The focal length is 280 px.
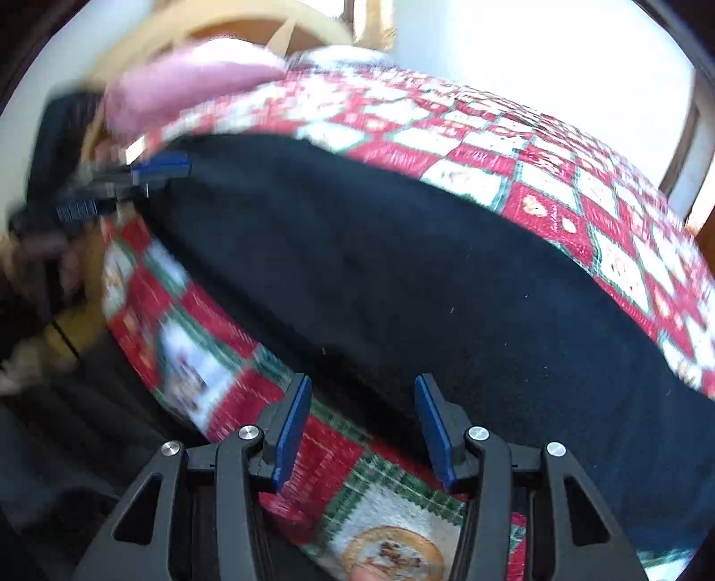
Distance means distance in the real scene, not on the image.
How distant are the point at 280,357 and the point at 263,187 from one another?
137 millimetres

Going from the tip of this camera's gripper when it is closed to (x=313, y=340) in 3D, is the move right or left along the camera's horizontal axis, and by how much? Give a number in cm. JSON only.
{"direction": "left", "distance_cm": 2.3}

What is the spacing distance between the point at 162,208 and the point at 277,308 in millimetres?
182

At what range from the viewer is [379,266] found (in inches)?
5.71

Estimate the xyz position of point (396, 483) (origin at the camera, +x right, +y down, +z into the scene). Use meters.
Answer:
(0.016, 0.079, 0.105)

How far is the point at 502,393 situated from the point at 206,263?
188 mm

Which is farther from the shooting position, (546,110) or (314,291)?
(546,110)

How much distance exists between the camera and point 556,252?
0.148 metres

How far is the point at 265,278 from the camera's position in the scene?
0.148m

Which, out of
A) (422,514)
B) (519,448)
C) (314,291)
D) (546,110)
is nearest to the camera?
(519,448)

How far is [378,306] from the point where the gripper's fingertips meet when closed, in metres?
0.038

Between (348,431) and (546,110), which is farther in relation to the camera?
(546,110)

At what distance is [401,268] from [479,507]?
118mm

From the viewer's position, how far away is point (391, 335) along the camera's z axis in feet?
0.411

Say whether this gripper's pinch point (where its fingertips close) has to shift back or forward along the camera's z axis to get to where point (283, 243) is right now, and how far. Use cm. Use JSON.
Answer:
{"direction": "forward", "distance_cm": 3.0}

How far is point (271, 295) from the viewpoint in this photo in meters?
0.142

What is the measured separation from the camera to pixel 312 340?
0.130 m

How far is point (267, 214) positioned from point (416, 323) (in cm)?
12.5

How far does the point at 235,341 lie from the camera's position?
144 mm

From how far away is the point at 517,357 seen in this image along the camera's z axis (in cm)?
11.5

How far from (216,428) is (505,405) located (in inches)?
5.67

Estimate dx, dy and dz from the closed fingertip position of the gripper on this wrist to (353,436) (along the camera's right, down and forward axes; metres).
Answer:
(-0.004, 0.023, -0.012)

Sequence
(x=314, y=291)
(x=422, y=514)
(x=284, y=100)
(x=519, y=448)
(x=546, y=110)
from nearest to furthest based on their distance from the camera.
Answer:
(x=519, y=448), (x=422, y=514), (x=314, y=291), (x=284, y=100), (x=546, y=110)

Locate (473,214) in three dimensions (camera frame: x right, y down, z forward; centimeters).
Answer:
(7.5, -6.2, 16.6)

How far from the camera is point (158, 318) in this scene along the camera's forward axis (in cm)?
15.6

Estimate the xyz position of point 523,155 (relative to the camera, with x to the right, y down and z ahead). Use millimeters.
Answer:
(247, -230, 314)

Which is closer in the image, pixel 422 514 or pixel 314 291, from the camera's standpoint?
pixel 422 514
